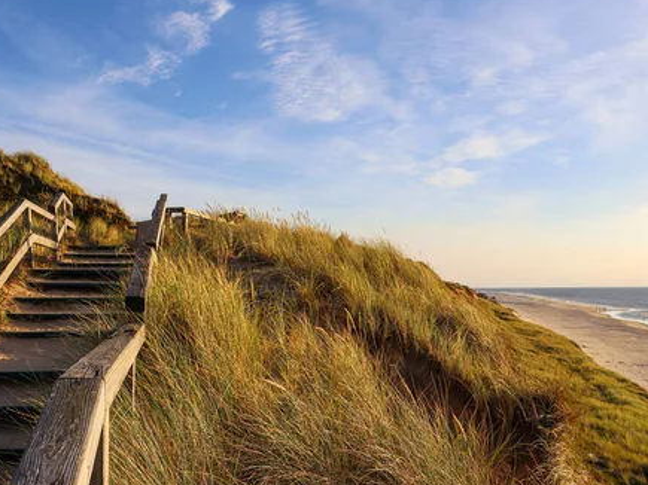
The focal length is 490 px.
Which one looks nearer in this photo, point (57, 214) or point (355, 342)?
point (355, 342)

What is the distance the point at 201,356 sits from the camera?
13.5 ft

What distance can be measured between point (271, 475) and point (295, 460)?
0.18 metres

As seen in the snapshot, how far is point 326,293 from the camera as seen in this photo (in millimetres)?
7030

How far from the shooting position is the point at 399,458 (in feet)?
9.77

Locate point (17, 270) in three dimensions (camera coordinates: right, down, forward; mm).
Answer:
(-5082, 462, 7964)

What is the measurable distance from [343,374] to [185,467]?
64.4 inches

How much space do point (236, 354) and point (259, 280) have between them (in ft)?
11.3

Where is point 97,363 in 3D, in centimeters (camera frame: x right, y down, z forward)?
(-97, 52, 208)

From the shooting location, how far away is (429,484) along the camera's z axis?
2882 millimetres

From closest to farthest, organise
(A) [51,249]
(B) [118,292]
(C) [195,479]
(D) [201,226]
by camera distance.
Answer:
(C) [195,479] < (B) [118,292] < (A) [51,249] < (D) [201,226]

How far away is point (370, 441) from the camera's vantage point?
10.3ft

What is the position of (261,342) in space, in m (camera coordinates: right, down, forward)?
(-0.61, 0.98, 4.76)

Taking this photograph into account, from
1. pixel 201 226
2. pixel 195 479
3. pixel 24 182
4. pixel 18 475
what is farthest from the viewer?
pixel 24 182

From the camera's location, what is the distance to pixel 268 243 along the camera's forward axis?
9003 mm

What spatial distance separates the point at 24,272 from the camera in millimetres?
7991

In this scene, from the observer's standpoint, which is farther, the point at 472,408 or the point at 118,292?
the point at 118,292

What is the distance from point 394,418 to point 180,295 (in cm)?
252

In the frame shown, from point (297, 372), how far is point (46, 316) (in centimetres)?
442

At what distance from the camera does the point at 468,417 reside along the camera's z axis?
4.90 m

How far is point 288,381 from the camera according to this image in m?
3.74

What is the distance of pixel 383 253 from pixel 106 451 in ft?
25.2

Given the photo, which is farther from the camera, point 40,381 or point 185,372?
point 40,381
